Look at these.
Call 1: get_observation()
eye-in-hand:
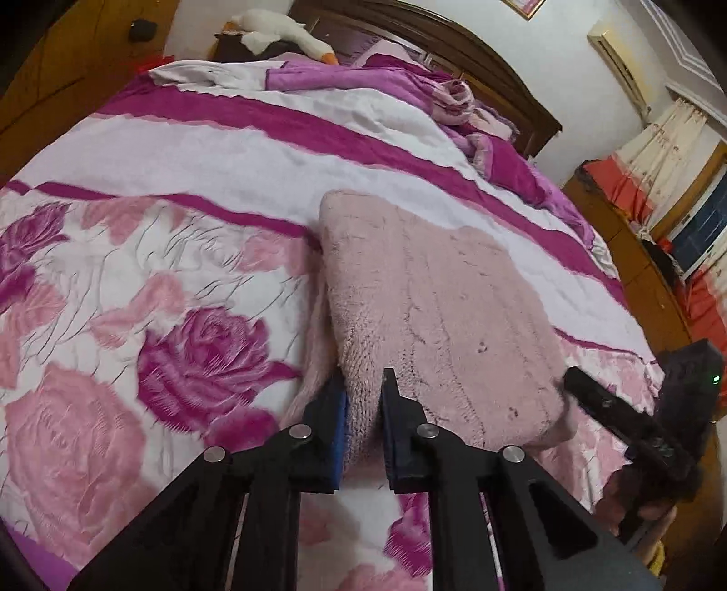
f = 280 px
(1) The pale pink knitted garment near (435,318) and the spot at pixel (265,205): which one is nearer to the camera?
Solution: The pale pink knitted garment near (435,318) is nearer the lens.
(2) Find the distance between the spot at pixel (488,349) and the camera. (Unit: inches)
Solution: Roughly 6.4 inches.
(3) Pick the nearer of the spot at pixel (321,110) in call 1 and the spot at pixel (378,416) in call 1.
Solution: The closer one is the spot at pixel (378,416) in call 1.
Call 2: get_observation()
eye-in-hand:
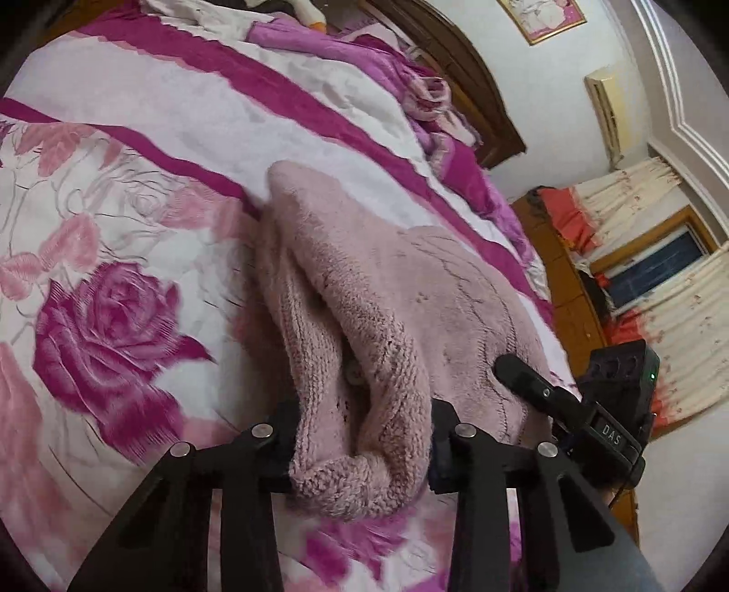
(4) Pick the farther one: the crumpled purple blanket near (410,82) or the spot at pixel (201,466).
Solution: It would be the crumpled purple blanket near (410,82).
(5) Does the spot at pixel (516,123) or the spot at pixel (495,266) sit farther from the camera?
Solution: It's the spot at pixel (516,123).
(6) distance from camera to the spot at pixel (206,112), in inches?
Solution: 7.2 inches, roughly.
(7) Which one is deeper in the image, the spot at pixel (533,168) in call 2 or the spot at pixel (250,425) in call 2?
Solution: It's the spot at pixel (533,168) in call 2.
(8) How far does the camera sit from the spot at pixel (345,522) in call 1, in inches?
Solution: Somewhere near 4.4 inches.
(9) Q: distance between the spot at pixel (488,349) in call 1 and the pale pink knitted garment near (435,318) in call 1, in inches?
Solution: About 1.7 inches.
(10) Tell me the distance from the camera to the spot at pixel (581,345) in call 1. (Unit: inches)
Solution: About 14.6 inches.
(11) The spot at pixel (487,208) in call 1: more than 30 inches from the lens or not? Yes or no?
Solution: No
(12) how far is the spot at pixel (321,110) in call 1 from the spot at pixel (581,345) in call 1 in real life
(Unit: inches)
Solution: About 25.3 inches.
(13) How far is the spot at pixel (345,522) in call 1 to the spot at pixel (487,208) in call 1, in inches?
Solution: Best guess: 20.7 inches.
